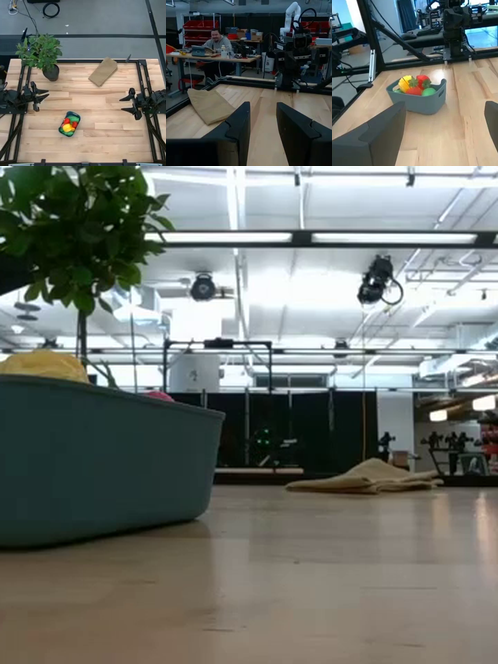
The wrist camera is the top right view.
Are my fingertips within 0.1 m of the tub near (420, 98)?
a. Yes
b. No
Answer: b.
